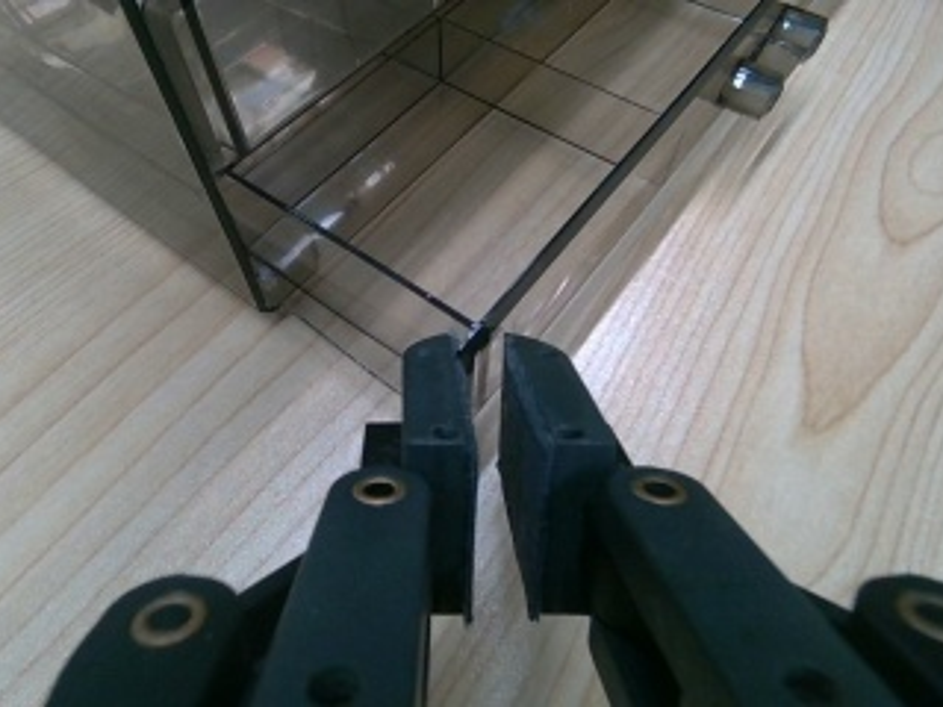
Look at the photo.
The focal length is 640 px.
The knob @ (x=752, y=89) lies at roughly sixteen centimetres from the camera.
